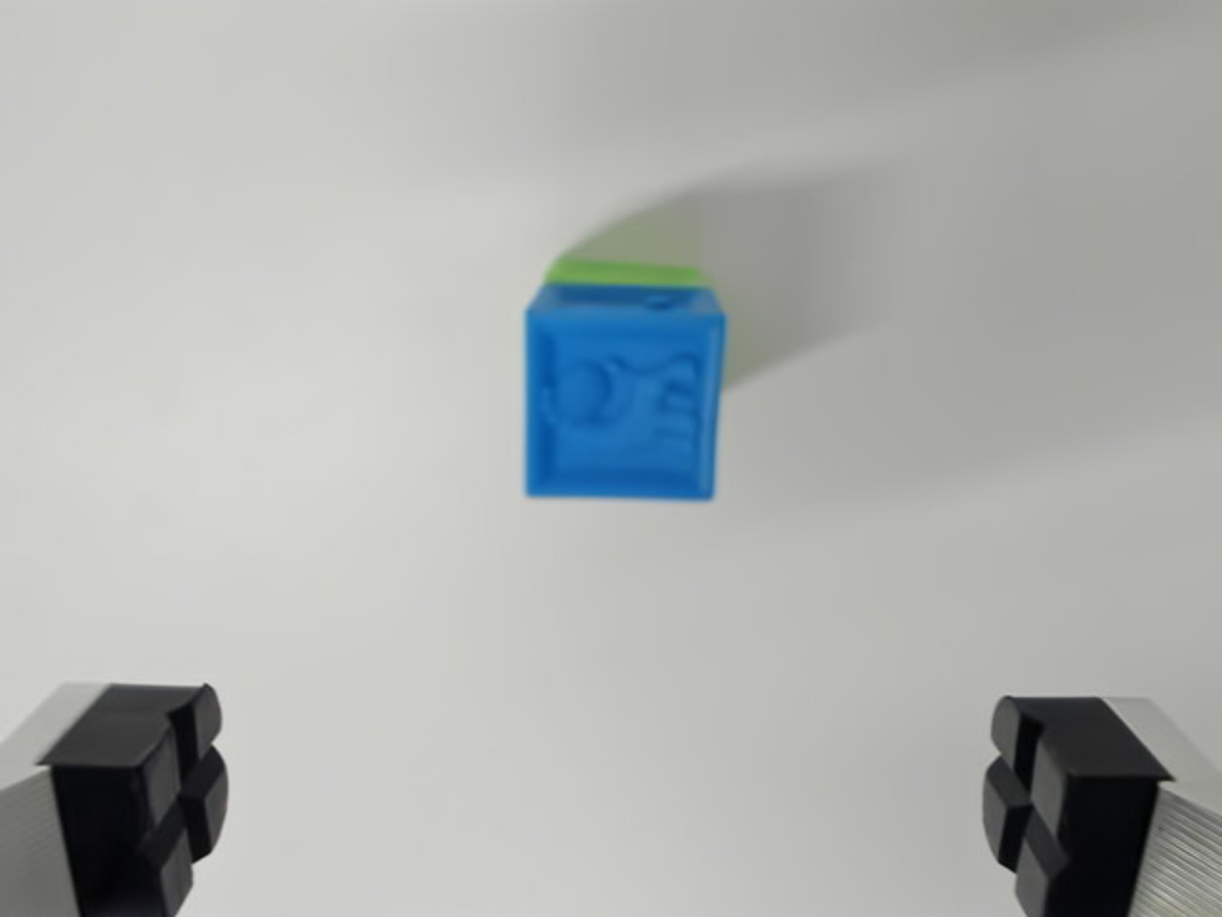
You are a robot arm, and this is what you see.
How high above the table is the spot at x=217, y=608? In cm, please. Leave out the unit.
0.0
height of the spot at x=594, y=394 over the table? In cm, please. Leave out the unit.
9.8
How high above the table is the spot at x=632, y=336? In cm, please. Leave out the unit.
9.8
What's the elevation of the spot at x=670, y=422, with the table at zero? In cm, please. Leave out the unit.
9.9
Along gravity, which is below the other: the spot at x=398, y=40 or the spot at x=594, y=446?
spot at x=398, y=40
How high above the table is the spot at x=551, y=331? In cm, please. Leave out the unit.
10.1
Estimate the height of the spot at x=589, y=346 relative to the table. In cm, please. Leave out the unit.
9.9
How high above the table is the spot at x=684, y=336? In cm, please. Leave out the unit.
9.9
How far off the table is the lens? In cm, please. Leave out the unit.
35.9
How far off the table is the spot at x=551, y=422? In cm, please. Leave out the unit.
10.0
